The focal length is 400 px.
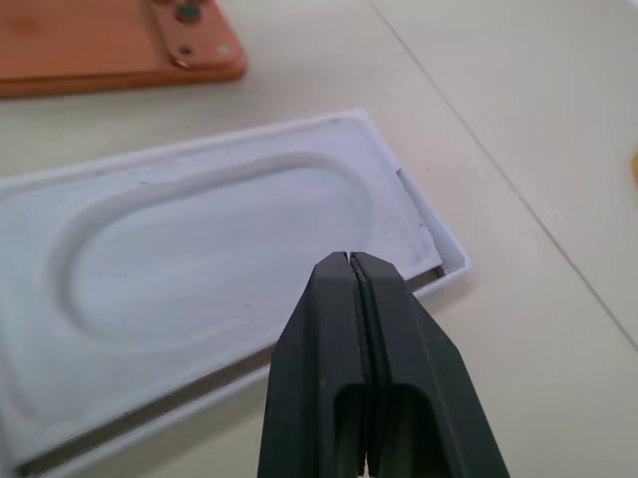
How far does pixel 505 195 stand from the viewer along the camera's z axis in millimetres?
249

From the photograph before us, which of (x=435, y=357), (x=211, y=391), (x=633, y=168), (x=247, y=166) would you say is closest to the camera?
(x=435, y=357)

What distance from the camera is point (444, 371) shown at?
0.203 feet

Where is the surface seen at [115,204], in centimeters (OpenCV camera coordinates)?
(-7.9, -1.4, 15.4)

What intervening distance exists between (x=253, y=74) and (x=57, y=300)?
17.8 cm

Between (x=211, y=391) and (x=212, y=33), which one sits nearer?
(x=211, y=391)

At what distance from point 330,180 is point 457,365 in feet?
0.450

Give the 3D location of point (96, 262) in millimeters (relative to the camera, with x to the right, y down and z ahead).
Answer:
(-80, 9, 143)

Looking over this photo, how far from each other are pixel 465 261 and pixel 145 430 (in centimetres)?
15.4

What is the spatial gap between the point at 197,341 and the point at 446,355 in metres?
0.098

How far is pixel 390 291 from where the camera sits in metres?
0.073

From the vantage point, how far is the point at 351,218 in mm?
183

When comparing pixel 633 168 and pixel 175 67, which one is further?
pixel 633 168

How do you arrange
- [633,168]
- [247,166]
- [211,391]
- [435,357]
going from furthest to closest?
[633,168] > [247,166] > [211,391] > [435,357]

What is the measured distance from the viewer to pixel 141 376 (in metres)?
0.127

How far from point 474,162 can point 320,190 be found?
0.423 feet

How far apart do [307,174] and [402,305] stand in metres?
0.128

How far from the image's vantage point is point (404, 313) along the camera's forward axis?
0.069m

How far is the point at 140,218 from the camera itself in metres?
0.157

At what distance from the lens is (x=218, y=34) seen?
9.25 inches

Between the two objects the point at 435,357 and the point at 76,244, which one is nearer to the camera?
the point at 435,357

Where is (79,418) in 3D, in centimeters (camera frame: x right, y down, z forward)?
(-7.0, 5.4, 11.7)

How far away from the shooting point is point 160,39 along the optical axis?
0.221 metres
